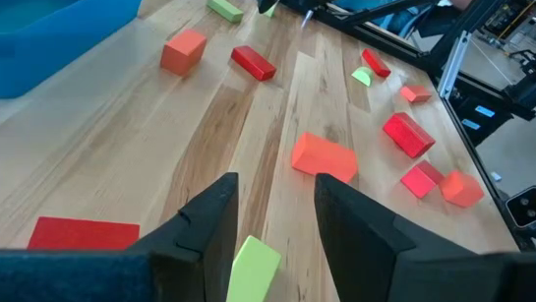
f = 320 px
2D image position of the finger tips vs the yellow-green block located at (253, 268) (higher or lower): Higher.
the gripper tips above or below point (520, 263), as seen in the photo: Above.
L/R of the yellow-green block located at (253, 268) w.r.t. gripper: Left.
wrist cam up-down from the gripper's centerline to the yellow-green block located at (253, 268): 10.9 centimetres down.
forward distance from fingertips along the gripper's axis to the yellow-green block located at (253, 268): 8.1 centimetres.
